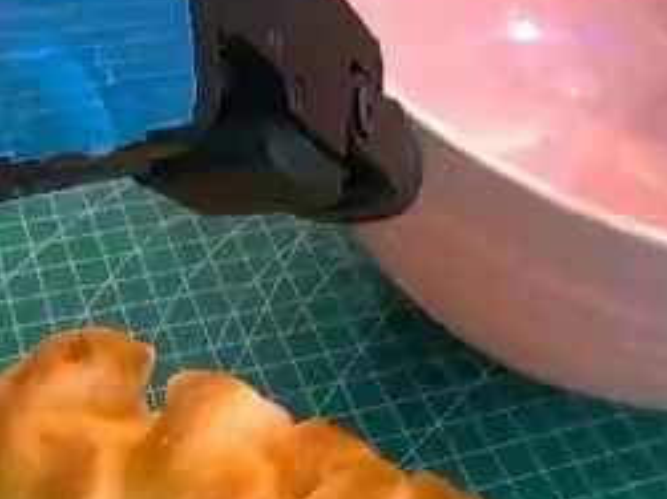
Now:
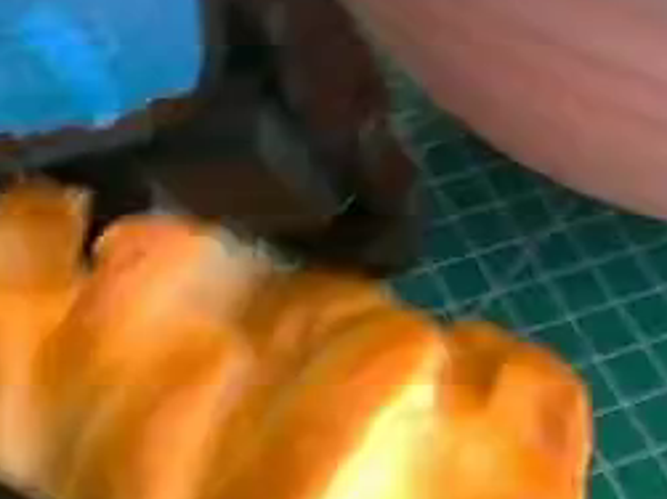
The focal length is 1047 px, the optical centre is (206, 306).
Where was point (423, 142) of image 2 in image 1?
[386, 307]
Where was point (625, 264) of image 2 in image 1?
[530, 412]
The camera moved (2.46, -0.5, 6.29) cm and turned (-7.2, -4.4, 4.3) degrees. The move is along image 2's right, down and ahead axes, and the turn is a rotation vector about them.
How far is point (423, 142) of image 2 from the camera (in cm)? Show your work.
Match in image 1: (386, 307)
Lens distortion: small
With the camera's turn undone = (386, 307) rotated by (7.2, 4.4, -4.3) degrees = (467, 157)
Parallax in x = 467 − 423 = 44 px
Pixels from centre = 467 − 206 = 261 px
Depth = (focal length × move right − pixels from centre × move ahead) ÷ parallax = (1047 × 2.46 − 261 × 6.29) ÷ 44 = (2575.62 − 1641.69) ÷ 44 = 933.93 ÷ 44 = 21.2 cm
